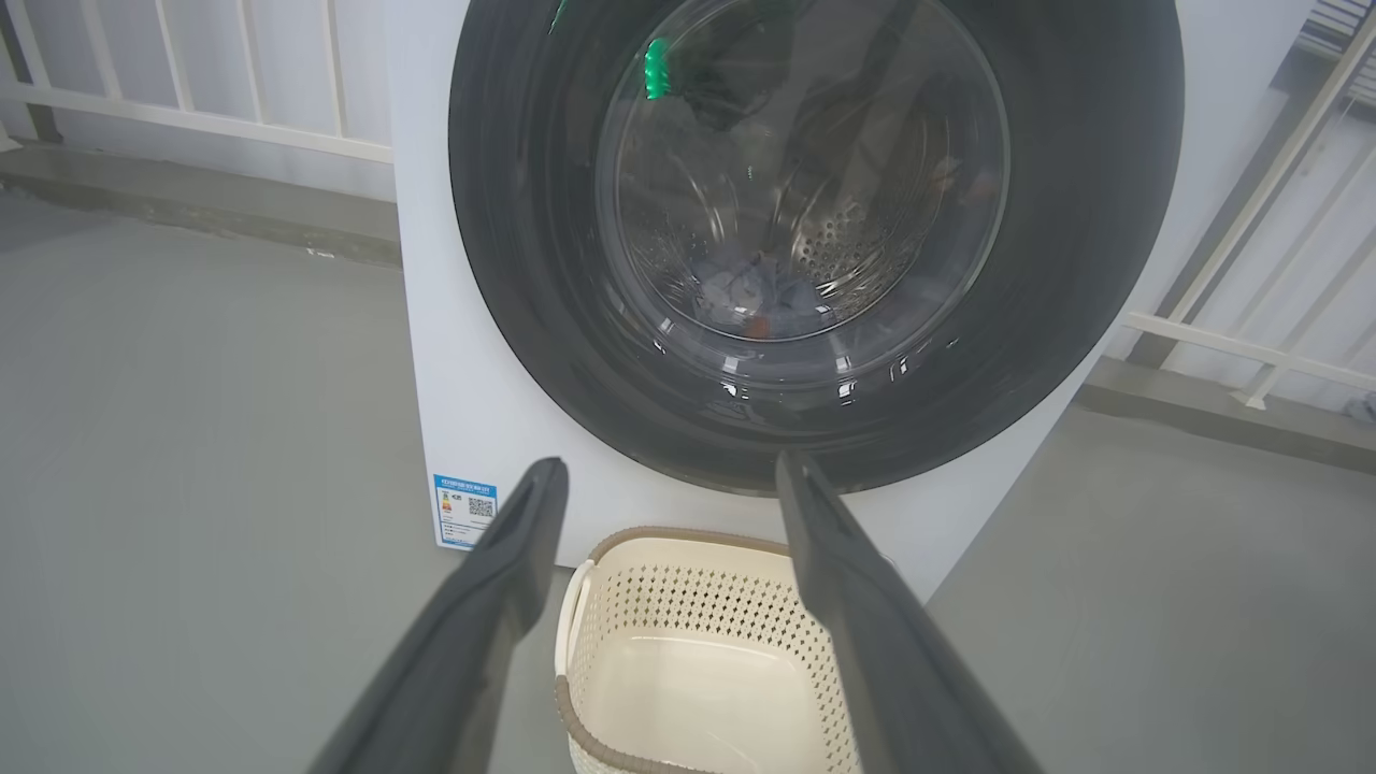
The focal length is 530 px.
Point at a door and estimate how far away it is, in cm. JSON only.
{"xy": [536, 270], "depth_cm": 38.7}
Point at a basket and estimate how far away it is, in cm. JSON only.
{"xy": [688, 603], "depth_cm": 56.3}
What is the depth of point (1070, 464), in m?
1.013
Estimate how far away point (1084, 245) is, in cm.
34.0
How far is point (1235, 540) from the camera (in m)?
0.895
